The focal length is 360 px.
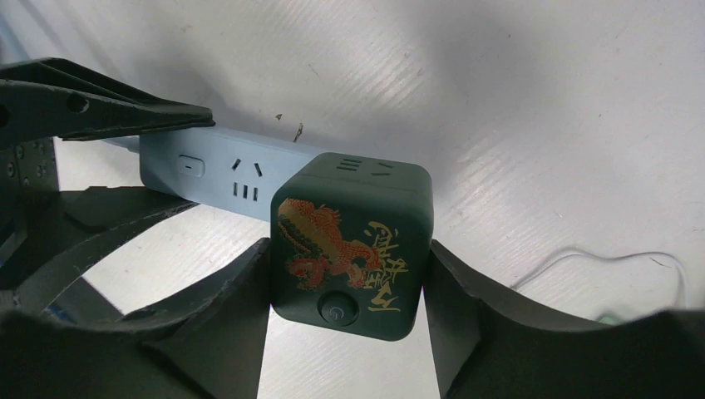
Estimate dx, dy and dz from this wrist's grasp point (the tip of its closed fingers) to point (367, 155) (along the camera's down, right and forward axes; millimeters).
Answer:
(-46, 12, 73)

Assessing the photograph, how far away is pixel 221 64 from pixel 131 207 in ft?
0.335

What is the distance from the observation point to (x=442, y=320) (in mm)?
111

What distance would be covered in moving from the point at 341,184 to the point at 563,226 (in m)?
0.162

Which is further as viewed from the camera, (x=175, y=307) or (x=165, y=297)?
(x=165, y=297)

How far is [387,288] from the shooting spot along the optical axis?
119 mm

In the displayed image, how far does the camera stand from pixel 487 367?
74mm

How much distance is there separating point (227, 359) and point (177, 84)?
0.204 metres

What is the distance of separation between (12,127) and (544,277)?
28.0 cm

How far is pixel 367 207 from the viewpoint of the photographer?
0.112 metres

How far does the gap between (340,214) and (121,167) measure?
226 mm

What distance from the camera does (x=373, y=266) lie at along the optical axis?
11.7 centimetres

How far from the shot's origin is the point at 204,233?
267mm

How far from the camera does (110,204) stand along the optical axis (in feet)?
0.620

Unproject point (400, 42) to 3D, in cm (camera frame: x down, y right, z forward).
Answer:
(-8.8, 2.7, 19.8)

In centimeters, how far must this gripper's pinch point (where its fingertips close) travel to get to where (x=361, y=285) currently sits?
3.2

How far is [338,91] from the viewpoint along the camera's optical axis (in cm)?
21.3

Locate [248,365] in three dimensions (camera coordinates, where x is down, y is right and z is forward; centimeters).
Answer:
(5.0, -3.1, 10.5)

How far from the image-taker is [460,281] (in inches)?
3.73

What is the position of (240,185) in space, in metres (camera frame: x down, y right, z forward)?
(-0.007, -0.060, 0.191)

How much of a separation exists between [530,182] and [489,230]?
38 millimetres

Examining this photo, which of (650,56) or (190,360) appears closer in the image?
(190,360)

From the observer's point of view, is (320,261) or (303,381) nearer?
(320,261)

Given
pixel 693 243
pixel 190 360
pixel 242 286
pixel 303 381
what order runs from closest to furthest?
pixel 190 360 < pixel 242 286 < pixel 693 243 < pixel 303 381

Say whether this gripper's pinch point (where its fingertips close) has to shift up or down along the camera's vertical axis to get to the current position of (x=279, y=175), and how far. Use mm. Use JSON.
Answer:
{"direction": "up", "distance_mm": 30}

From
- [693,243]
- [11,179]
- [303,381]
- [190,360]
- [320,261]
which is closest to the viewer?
[190,360]

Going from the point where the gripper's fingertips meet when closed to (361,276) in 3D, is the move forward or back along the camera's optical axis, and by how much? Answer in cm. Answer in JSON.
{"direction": "back", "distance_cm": 3.0}
